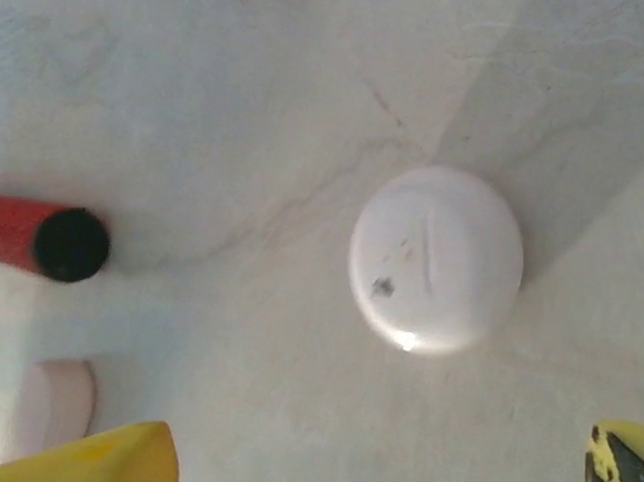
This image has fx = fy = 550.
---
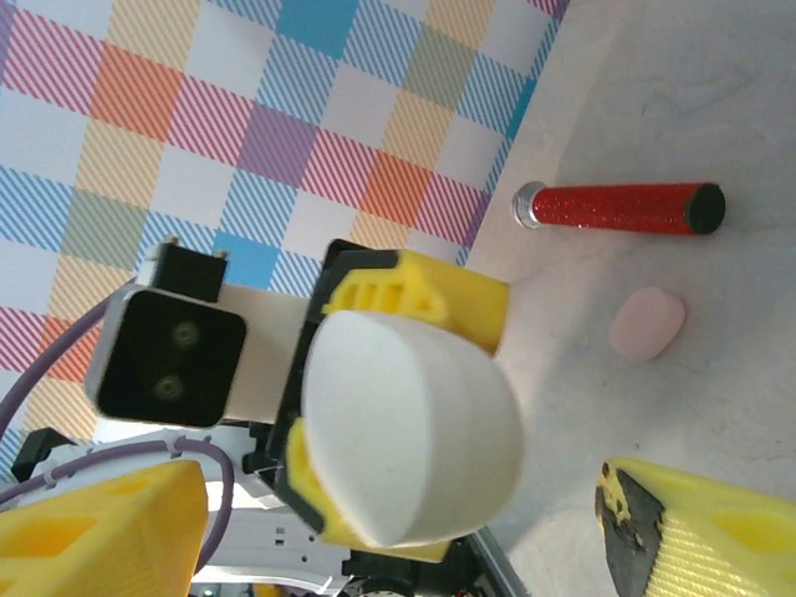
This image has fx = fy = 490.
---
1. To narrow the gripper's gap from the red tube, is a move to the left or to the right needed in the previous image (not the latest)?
left
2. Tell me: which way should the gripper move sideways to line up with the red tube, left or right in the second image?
right
